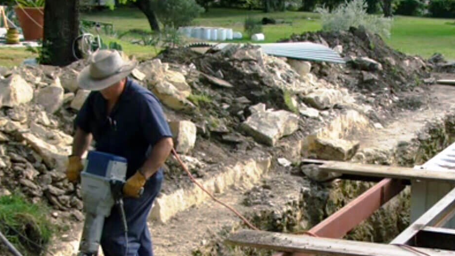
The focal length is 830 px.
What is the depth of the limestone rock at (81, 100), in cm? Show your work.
Opposite edges: (85, 89), (73, 110)
True span ≈ 25.7 cm
Apparent span = √((85 − 73)² + (110 − 89)²) = 24 px
Depth = focal length × true span / apparent span = 830 × 25.7 / 24 = 888.8 cm
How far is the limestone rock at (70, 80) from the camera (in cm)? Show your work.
Opposite edges: (68, 69), (68, 92)
True span ≈ 25.6 cm
Apparent span = 92 − 69 = 23 px
Depth = focal length × true span / apparent span = 830 × 25.6 / 23 = 923.8 cm
